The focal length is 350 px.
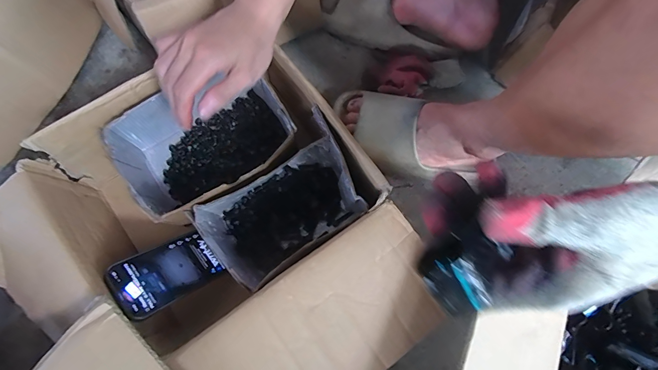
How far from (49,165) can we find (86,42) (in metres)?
0.259

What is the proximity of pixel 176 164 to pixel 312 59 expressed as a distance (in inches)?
11.13

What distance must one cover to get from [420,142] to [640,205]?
30.2 centimetres

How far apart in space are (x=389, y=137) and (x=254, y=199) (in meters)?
0.210

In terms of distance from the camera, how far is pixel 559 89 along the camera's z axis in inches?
9.01

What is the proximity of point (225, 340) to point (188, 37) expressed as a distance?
29.8 cm

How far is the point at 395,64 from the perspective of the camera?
0.541m

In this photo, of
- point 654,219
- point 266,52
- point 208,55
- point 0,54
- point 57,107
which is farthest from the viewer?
point 57,107

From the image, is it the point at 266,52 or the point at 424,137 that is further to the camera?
the point at 424,137

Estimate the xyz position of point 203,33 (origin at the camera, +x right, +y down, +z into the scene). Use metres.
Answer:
(-0.122, -0.148, 0.337)

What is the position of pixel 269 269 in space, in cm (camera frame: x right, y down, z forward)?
(-8.4, 11.8, 48.2)

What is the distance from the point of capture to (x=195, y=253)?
454 mm

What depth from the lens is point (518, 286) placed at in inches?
8.09

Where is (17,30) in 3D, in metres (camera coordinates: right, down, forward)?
(-0.435, -0.215, 0.483)

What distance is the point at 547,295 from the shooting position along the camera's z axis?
20.0 centimetres

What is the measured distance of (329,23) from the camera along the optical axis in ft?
1.871

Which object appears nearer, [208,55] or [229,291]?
[208,55]

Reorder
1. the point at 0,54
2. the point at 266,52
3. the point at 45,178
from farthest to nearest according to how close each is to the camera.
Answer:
the point at 0,54 → the point at 45,178 → the point at 266,52

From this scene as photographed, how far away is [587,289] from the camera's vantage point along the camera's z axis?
0.644ft

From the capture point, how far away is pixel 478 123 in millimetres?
380

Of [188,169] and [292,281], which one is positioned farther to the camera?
[188,169]

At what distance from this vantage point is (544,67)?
0.817 ft

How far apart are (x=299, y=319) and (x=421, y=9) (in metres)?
0.446
